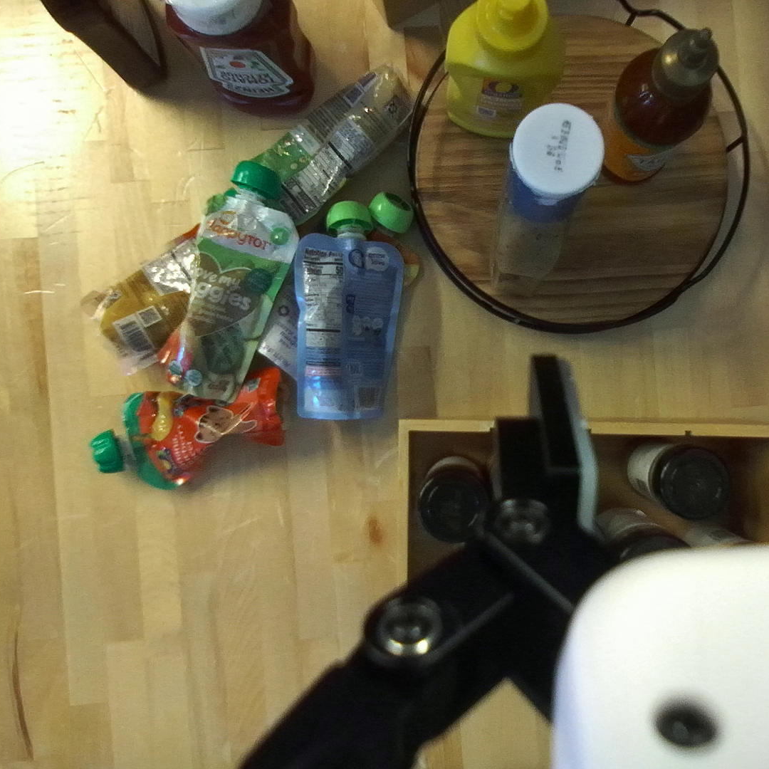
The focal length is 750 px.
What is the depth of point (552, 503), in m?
0.12
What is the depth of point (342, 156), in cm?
52.7
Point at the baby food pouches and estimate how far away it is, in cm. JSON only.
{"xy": [345, 336], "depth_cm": 52.0}
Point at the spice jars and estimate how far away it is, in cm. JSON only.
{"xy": [680, 480], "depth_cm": 44.8}
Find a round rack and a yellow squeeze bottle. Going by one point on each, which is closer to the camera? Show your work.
Round rack: pixel (718, 250), depth: about 55.4 cm
Yellow squeeze bottle: pixel (505, 65), depth: about 42.1 cm
Compare the depths: 42.1 < 55.4
Closer: yellow squeeze bottle
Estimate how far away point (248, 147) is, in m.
0.56
